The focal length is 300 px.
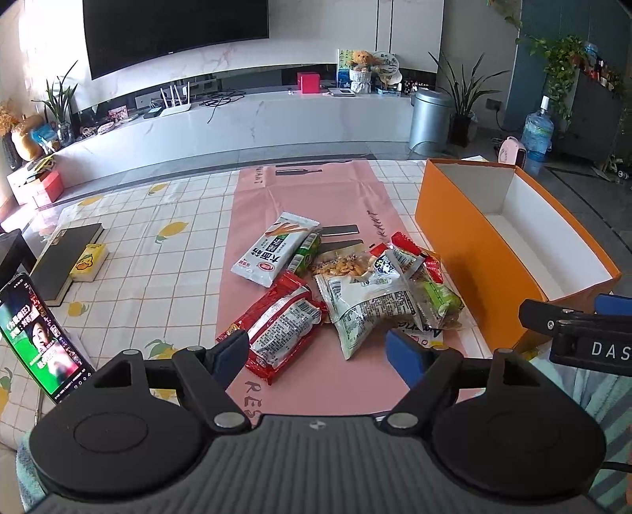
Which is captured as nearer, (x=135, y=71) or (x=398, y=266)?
(x=398, y=266)

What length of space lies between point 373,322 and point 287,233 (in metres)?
0.186

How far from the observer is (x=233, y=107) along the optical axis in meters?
1.497

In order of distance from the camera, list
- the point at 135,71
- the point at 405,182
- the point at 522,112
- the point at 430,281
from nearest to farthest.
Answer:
the point at 430,281
the point at 405,182
the point at 135,71
the point at 522,112

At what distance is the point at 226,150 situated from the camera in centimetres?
167.1

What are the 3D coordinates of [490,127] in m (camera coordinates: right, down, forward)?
(1.497, -1.177, 2.002)

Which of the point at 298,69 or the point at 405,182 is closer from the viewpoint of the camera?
the point at 405,182

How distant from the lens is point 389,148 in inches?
66.97

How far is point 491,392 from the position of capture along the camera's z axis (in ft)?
0.207

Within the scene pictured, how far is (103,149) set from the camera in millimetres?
1445

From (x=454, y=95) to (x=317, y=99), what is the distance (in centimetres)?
101.7

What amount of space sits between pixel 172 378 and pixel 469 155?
2.107 meters

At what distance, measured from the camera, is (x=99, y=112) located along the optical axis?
4.873 ft

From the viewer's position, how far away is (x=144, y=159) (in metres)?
1.576

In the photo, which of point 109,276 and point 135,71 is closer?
point 109,276

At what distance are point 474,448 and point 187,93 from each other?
2050 millimetres

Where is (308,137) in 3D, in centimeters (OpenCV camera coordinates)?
(-4.9, -78.9, 170.5)

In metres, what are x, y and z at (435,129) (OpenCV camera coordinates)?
(0.716, -0.813, 1.534)

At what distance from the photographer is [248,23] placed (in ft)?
4.074

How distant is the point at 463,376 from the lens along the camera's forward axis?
87 mm

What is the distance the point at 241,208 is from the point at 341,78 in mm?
1622

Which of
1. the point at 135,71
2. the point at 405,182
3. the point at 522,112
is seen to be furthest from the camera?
the point at 522,112

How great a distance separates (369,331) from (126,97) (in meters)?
2.184
